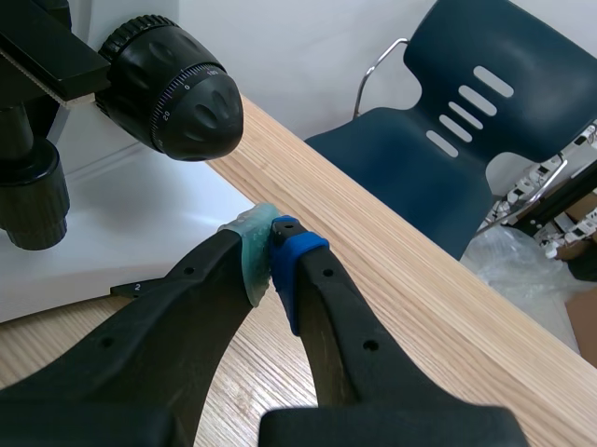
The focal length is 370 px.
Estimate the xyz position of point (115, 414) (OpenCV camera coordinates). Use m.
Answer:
(-0.024, 0.025, 0.046)

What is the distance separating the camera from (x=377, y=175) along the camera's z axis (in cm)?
90.2

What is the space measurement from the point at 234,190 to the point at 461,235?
29.98 inches

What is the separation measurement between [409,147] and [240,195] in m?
0.871

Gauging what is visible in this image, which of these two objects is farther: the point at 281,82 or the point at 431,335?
the point at 281,82

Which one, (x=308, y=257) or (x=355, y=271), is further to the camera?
(x=355, y=271)

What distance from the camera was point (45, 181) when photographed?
0.126m

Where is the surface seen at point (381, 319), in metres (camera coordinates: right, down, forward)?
(0.061, 0.078, 0.289)

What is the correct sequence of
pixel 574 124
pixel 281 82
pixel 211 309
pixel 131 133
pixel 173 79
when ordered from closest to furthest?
pixel 211 309
pixel 173 79
pixel 131 133
pixel 574 124
pixel 281 82

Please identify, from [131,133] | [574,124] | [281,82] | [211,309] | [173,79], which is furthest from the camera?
[281,82]

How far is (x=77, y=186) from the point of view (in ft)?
0.633

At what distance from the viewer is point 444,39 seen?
0.892m

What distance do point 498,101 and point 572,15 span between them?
326mm

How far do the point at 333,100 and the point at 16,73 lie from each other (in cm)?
113.6

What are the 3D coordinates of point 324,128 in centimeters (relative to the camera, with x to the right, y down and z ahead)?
(6.8, -32.2, 126.9)

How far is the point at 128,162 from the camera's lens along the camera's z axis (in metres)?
0.212

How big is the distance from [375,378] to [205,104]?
0.135 meters

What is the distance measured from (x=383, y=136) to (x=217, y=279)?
0.989 meters

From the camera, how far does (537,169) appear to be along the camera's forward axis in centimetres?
139.9

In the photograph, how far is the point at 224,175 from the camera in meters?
0.326

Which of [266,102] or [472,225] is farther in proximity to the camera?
[266,102]

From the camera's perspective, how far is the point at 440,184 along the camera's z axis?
0.971 m

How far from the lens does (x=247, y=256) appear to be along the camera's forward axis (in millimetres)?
110
